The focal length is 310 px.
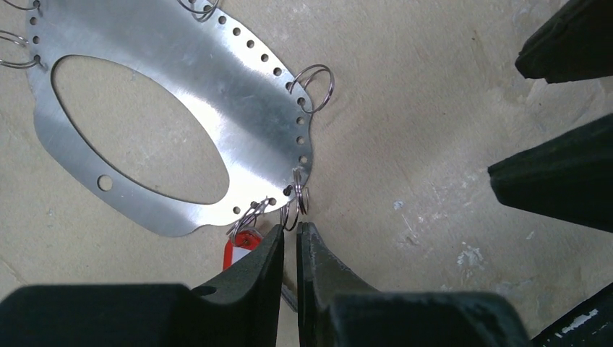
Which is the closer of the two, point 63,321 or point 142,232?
point 63,321

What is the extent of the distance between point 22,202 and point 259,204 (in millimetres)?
136

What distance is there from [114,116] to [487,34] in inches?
7.69

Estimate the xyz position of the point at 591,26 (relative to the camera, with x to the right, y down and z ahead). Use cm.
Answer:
(6.2, -3.3, 6.8)

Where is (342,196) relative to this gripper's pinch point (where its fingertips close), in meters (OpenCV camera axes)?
(0.024, -0.013, 0.011)

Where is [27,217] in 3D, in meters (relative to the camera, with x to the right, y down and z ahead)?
(-0.159, 0.024, 0.174)

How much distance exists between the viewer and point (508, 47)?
0.149 m

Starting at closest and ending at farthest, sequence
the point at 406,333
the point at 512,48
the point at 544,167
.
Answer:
the point at 406,333 → the point at 544,167 → the point at 512,48

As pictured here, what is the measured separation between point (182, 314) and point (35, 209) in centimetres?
19.4

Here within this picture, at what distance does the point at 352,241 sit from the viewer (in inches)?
6.33

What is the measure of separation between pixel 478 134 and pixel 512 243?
0.190 ft

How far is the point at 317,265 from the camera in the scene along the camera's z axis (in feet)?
0.311

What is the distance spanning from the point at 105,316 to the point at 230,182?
0.438 feet

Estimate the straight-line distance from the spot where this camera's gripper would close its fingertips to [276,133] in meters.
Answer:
0.048

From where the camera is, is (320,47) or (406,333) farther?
(320,47)

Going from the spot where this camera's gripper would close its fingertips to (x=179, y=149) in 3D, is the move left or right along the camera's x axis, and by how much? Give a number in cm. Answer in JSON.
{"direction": "left", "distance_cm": 6.2}

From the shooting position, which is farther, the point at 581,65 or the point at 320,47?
the point at 320,47

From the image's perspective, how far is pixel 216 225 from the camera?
6.52 inches

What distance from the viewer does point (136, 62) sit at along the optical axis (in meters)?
0.163

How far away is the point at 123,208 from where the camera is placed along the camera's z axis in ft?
0.553

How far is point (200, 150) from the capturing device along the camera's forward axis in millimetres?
164

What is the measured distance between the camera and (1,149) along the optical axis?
172mm

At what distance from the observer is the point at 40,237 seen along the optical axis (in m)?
0.174

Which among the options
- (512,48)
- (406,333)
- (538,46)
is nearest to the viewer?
(406,333)

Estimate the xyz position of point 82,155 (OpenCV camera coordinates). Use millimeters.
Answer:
(-125, -10, 169)

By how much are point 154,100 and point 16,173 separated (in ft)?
0.297

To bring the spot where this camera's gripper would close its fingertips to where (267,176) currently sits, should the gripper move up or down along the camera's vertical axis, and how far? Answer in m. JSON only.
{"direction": "up", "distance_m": 0.024}
